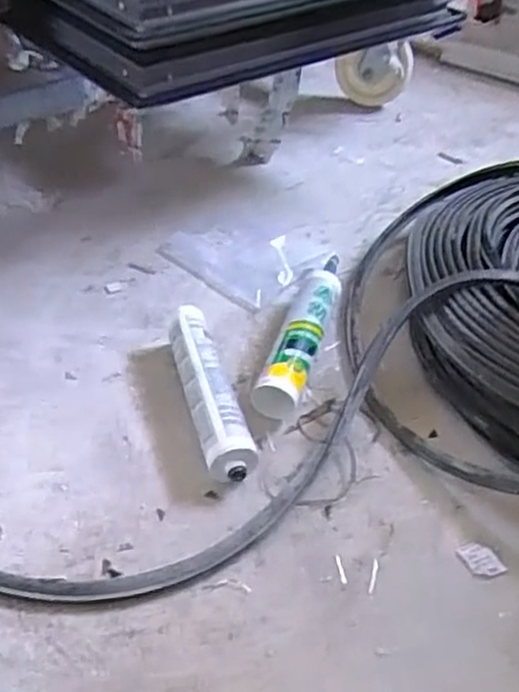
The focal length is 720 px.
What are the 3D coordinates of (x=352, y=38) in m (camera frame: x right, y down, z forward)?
(0.124, -0.409, 0.969)

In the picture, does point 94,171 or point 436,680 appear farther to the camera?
point 94,171

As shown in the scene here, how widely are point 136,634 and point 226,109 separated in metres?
0.87

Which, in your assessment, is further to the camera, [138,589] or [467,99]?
[467,99]

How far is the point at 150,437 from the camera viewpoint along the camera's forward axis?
734mm

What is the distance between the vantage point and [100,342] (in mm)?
841

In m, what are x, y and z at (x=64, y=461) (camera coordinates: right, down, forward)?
(-0.192, 0.114, 0.704)

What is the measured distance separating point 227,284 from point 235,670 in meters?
0.51

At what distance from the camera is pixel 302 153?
1.23m

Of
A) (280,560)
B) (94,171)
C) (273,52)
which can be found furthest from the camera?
(94,171)

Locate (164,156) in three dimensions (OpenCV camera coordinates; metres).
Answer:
(-0.162, -0.325, 1.246)

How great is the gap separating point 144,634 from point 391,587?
0.21 meters

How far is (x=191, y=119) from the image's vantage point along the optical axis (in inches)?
48.42

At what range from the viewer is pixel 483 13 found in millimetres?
1747

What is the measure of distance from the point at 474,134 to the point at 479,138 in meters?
0.01

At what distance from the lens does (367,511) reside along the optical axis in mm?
679

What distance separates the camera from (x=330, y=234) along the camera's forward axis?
1045 mm

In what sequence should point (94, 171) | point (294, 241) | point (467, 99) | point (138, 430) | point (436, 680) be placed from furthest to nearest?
point (467, 99)
point (94, 171)
point (294, 241)
point (138, 430)
point (436, 680)

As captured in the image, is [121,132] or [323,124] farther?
[323,124]

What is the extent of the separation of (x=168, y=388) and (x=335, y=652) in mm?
337

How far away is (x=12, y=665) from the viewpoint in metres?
0.56

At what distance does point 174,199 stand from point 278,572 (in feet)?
2.30

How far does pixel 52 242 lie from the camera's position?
40.15 inches
